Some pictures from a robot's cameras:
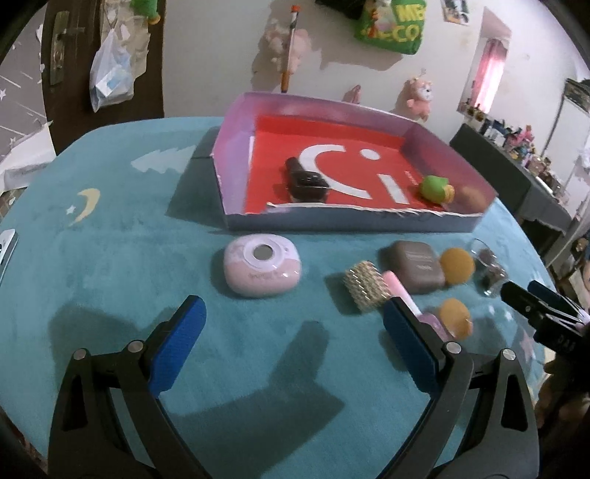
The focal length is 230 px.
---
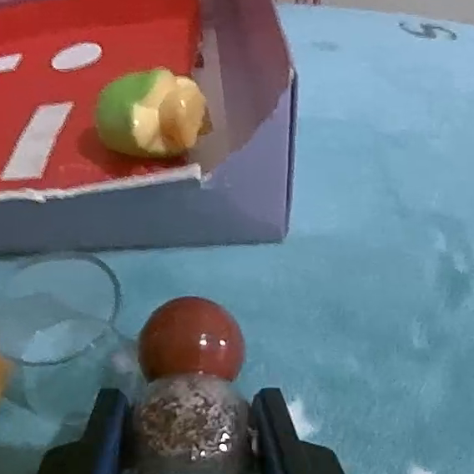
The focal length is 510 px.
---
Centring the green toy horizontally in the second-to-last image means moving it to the left.
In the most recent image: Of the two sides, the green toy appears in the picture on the left.
